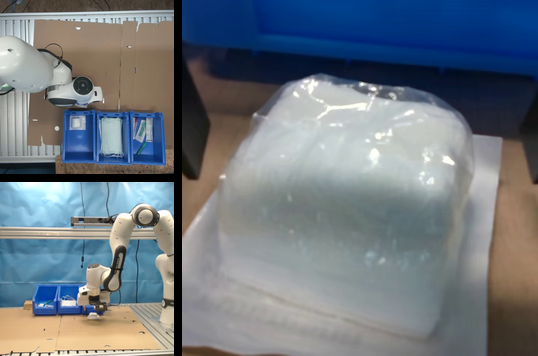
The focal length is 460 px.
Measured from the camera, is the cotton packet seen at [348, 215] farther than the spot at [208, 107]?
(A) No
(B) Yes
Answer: A
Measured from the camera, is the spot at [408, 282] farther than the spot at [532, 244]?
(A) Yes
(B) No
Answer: B
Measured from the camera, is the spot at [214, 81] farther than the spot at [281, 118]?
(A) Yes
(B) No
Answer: A
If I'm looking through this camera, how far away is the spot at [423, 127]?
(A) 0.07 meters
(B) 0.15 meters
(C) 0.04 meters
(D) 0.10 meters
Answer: D
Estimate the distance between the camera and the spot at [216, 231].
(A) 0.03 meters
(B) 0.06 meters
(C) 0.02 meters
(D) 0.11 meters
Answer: D
